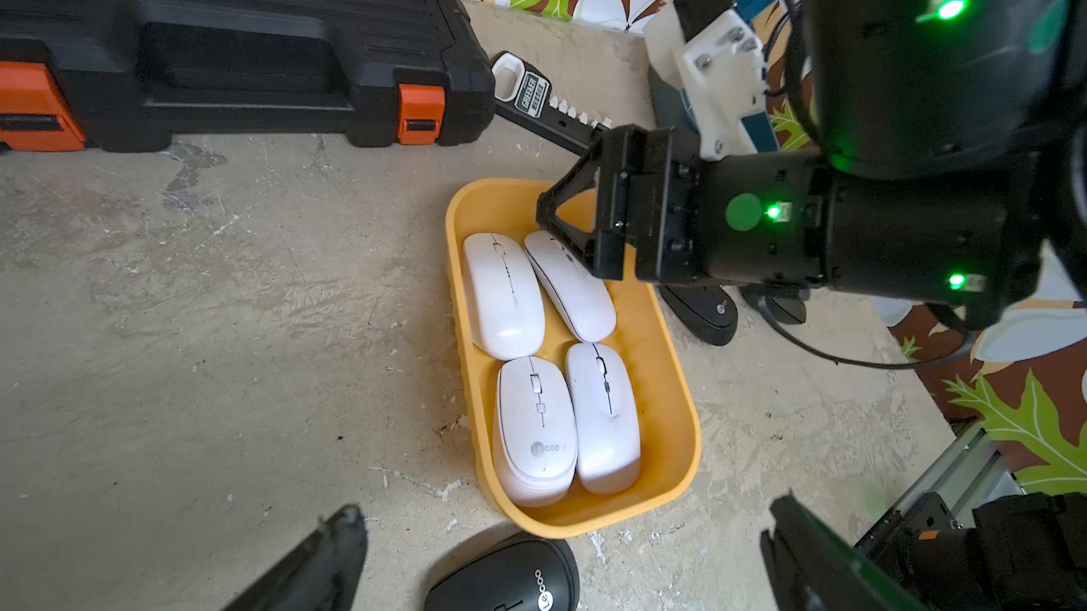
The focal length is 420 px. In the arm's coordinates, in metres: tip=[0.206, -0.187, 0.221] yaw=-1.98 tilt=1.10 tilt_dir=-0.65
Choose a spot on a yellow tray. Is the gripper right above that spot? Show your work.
Yellow tray: pixel (674, 417)
Where the gripper would land: (432, 560)
Error right in the image ≈ 0.149 m
Error up in the image ≈ 0.084 m
Image right, in the arm's axes = (cos(yaw), sin(yaw)) = (cos(-1.98), sin(-1.98)) = (-0.398, -0.917)
Image up, in the arm's axes = (-sin(yaw), cos(yaw)) = (0.917, -0.398)
Move = error right × image right + error up × image up = 0.149 × (-0.398, -0.917) + 0.084 × (0.917, -0.398) = (0.018, -0.170) m
Target = tip + move = (0.206, -0.187) + (0.018, -0.170) = (0.224, -0.357) m
Length of the move = √(0.018² + (-0.170)²) = 0.171 m
Lined up (within 0.02 m)? 0.171 ≥ 0.02, so no
